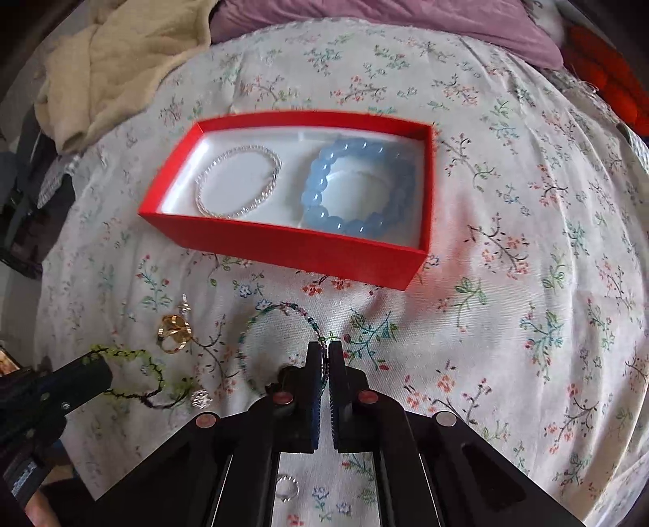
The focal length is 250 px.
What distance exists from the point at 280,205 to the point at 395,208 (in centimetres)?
6.6

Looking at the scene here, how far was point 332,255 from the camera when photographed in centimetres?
12.4

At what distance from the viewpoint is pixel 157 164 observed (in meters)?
0.21

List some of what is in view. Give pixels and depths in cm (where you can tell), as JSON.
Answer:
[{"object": "small sparkly stud", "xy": [201, 399], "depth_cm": 14.4}, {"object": "thin multicoloured bead bracelet", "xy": [280, 312]}, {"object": "red box", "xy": [283, 243], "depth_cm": 12.3}, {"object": "beige blanket", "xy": [121, 61]}, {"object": "silver bracelet", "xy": [239, 180]}, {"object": "gold earring", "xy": [175, 332], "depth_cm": 15.4}]

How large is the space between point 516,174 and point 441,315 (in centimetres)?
15.5

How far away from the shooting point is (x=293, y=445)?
0.07m

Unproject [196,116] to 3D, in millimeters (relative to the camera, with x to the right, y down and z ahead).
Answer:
(-173, -226, 245)

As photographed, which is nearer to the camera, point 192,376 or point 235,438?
point 235,438

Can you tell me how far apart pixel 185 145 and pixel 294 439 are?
20.4 cm

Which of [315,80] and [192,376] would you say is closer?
[192,376]

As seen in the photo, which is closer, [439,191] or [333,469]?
[333,469]

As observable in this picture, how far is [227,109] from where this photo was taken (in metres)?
0.23

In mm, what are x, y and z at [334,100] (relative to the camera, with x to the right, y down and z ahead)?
(8, -192, 209)

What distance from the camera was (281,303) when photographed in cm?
15.3

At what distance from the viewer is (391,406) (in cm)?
7.4

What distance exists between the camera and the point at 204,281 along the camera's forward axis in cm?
16.7

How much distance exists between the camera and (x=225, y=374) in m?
0.14

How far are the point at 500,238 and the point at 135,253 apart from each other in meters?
0.30
